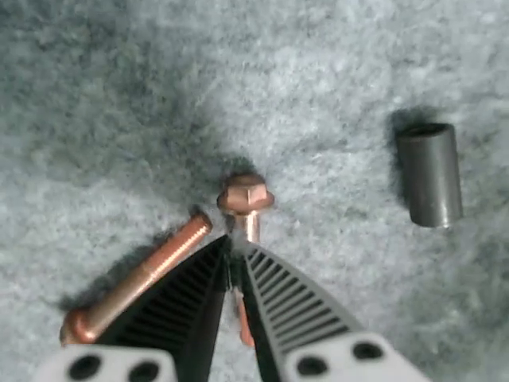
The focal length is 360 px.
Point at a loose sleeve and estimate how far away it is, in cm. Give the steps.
Position in the image: (429, 176)
Edge pixels: (424, 122), (433, 227)
Span in the image = sqrt((433 - 424)^2 + (227 - 122)^2) = 105 px
Real span: about 3.7 cm
Depth = focal length * real span / span in the image = 360 * 3.7 / 105 = 12.7 cm
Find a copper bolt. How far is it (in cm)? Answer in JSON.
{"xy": [245, 196], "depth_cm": 12.4}
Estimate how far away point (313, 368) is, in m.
0.074
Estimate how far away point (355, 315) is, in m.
0.153
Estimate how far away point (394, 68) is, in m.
0.121
